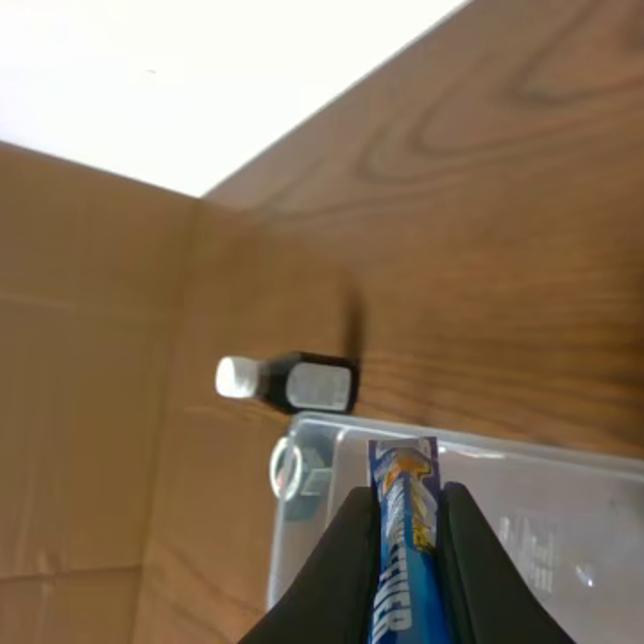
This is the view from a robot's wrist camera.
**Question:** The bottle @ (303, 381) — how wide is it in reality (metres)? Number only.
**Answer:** 0.045

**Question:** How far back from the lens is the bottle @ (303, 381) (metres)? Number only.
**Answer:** 0.457

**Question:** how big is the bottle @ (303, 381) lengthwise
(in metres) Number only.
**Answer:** 0.114

